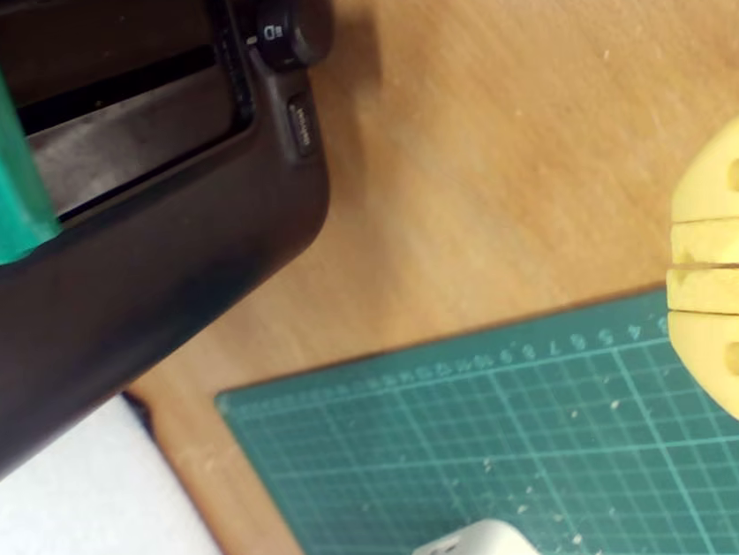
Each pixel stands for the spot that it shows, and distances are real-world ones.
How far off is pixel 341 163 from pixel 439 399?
16.8 cm

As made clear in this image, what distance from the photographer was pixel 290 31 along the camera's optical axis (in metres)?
0.296

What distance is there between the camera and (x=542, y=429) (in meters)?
0.404

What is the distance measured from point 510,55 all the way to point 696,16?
0.077m

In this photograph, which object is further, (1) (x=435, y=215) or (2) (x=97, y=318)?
(1) (x=435, y=215)

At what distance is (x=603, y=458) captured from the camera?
39.1 cm

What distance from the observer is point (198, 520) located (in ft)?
2.223

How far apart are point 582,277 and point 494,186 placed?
65mm

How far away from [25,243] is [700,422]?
326 millimetres

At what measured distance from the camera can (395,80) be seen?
355 millimetres

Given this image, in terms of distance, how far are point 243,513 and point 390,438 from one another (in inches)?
9.77

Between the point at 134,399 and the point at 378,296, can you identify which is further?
the point at 134,399

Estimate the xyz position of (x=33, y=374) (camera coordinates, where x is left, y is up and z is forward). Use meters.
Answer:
(0.120, -0.035, 0.224)

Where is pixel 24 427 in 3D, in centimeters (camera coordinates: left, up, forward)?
(12.3, -5.4, 22.5)

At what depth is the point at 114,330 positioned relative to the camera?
252 millimetres

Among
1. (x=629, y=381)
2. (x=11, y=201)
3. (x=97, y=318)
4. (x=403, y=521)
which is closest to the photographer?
(x=11, y=201)

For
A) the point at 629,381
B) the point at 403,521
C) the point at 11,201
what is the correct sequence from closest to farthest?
the point at 11,201
the point at 629,381
the point at 403,521

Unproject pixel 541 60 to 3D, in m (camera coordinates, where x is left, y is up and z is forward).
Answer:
(-0.079, 0.100, 0.314)

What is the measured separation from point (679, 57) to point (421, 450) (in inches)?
11.59

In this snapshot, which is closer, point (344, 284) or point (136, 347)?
point (136, 347)

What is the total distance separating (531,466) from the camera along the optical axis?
422 mm

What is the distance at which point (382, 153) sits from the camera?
0.378 m

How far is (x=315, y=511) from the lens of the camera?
22.45 inches
